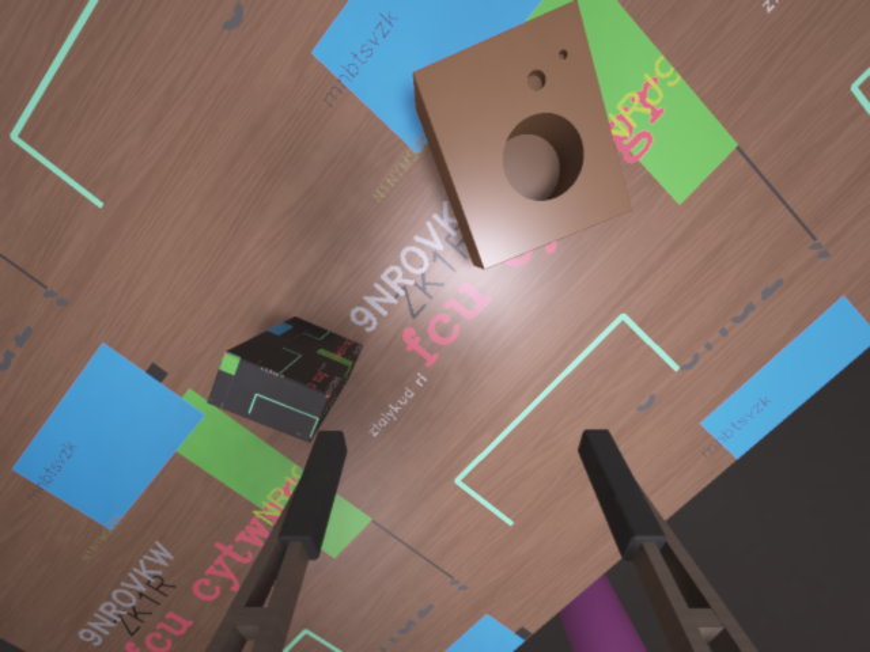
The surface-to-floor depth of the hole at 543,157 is 35mm.
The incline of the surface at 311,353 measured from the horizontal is 90°.
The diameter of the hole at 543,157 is 44mm.
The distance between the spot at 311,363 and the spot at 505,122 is 164mm.
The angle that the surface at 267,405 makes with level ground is 0°.
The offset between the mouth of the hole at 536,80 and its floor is 6mm.
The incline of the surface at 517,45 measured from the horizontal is 0°.
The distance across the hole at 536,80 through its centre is 10mm.
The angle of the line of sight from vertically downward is 13°.
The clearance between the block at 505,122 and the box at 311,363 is 98mm.
